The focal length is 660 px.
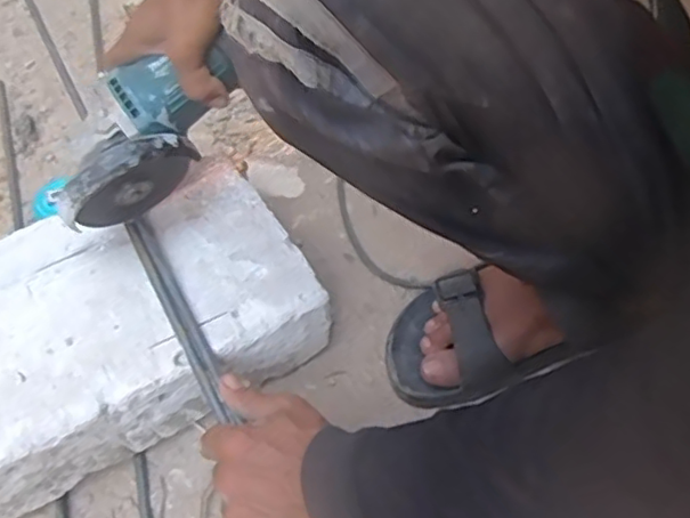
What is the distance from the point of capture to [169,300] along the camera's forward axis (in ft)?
1.722

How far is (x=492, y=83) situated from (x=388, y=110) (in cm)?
5.5

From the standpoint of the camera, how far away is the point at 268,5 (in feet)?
1.012

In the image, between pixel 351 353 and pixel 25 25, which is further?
pixel 25 25

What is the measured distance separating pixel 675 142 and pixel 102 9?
81.9cm

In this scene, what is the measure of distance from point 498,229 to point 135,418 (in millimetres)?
306

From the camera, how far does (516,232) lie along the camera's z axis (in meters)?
0.420

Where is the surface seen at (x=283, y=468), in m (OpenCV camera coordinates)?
(-0.038, 0.130, 0.418)

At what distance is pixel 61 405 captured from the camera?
483 millimetres

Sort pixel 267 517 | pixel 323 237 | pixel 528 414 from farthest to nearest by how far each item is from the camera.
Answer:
pixel 323 237
pixel 267 517
pixel 528 414

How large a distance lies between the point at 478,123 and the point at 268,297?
24.9 centimetres

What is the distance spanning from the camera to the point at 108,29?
0.895 metres

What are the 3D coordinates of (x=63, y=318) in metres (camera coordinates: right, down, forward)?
(-0.221, 0.046, 0.522)

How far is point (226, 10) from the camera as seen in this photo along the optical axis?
13.44 inches

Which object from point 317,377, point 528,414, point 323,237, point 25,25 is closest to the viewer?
point 528,414

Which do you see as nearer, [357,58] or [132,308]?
[357,58]

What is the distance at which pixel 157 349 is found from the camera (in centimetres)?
50.8

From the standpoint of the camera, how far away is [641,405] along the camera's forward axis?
0.812ft

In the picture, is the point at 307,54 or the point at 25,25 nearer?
the point at 307,54

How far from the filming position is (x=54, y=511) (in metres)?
0.543

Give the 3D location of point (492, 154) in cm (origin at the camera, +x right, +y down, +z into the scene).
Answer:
(8.1, -5.8, 36.4)

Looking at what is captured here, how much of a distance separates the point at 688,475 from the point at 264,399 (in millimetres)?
294

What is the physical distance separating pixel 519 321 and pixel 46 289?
1.280 ft
